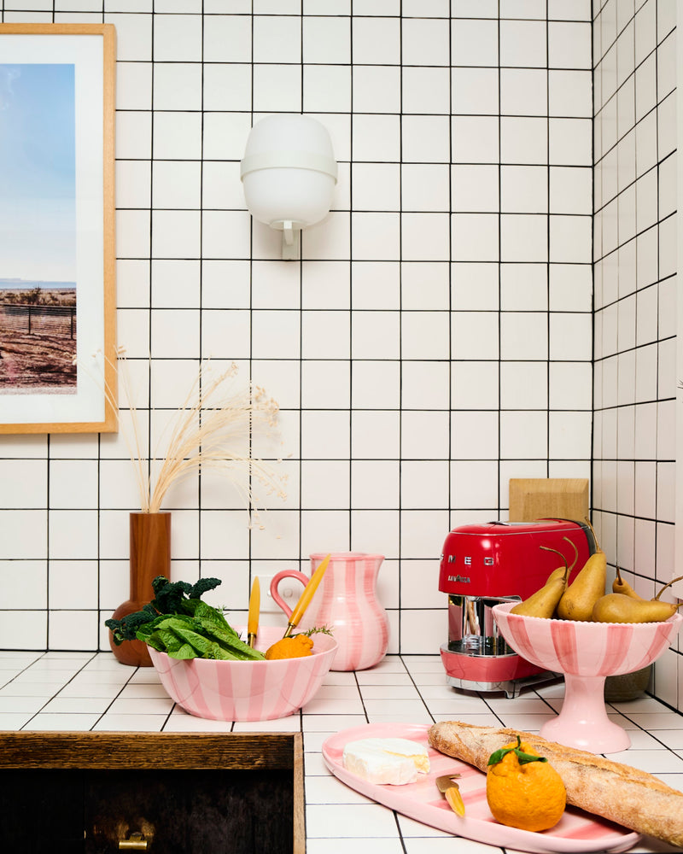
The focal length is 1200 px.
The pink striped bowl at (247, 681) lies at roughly 1.93 m from the camera.
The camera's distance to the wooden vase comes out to 2.32 m.
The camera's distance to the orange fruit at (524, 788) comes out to 1.56 m.
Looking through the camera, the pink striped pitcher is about 2.27 m away.
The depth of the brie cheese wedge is 1.71 m.
